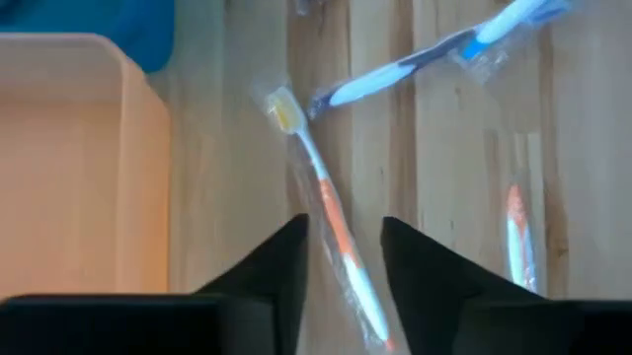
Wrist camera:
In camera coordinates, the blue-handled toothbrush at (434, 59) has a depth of 223 millimeters.
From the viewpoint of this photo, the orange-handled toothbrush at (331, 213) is 216 millimeters away.
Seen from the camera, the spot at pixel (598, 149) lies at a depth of 226 millimeters.
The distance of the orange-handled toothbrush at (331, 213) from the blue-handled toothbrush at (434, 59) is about 129 millimeters.
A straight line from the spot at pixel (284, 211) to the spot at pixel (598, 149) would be 228 millimeters long.
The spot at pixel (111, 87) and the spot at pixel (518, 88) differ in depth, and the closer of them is the spot at pixel (111, 87).
